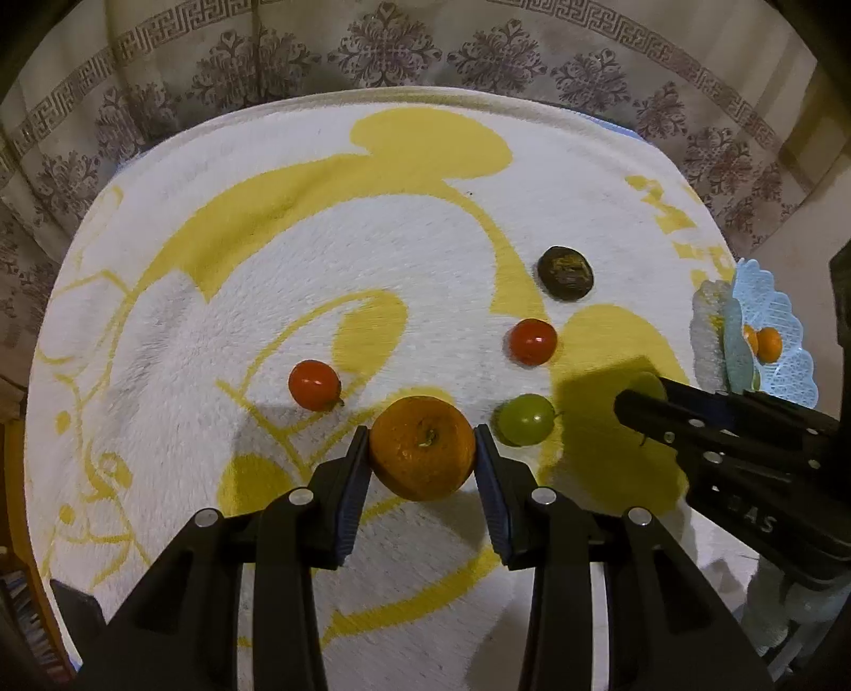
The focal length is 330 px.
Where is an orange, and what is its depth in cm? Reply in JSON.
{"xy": [420, 440], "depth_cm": 10.1}
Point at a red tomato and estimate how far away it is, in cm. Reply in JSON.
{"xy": [533, 339], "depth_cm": 17.5}
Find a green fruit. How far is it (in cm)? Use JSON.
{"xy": [527, 418], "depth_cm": 15.6}
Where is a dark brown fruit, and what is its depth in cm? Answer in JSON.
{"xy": [565, 272], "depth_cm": 19.6}
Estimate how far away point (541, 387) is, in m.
0.19
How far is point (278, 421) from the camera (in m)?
0.16
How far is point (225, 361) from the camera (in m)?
0.17
